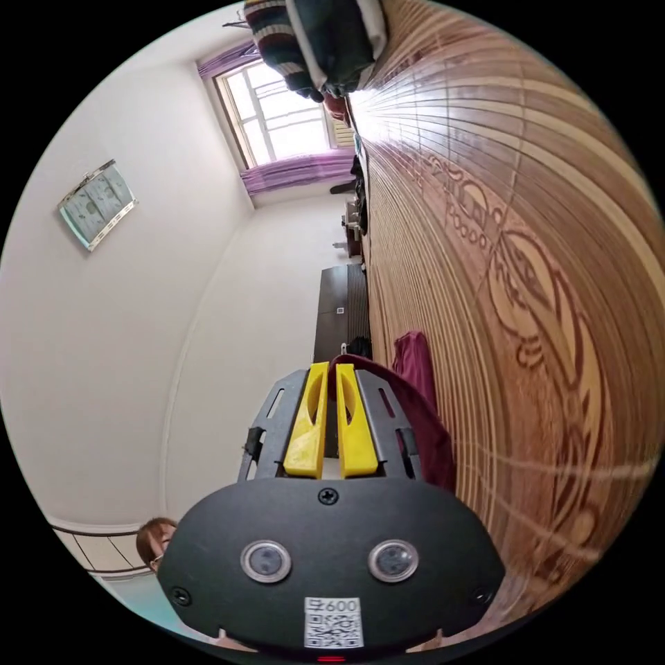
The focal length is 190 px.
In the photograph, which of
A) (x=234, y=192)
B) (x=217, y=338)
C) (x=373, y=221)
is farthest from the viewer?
(x=234, y=192)

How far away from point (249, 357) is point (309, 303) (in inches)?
45.39

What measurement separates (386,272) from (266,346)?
2071 mm

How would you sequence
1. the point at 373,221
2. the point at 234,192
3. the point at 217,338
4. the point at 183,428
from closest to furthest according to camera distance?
the point at 373,221 < the point at 183,428 < the point at 217,338 < the point at 234,192

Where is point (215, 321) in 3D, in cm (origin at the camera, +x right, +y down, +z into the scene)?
(-182.7, -32.4, 272.8)

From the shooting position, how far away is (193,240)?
2.610 metres

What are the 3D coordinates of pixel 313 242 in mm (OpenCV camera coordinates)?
(-333, -1890, 3375)

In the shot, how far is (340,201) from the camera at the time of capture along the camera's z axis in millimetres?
3994

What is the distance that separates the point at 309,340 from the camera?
254.3 centimetres

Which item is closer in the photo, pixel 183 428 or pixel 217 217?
pixel 183 428

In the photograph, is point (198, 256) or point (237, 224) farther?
point (237, 224)

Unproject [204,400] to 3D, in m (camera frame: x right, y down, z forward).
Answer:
(-1.697, 0.768, 2.198)

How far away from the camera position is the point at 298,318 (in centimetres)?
268.7

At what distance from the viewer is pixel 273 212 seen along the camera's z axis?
4144mm

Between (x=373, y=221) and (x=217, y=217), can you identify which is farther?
(x=217, y=217)

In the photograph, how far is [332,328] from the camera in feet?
8.459

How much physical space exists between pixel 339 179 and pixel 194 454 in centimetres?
602.4

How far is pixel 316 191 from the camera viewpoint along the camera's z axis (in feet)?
13.421

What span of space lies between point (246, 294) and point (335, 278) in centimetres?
146.2

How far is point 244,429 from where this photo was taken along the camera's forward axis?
2.031 meters

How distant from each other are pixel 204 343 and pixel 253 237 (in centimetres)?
257.7

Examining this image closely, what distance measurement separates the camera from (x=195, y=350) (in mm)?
2525

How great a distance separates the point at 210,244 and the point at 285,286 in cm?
190.9
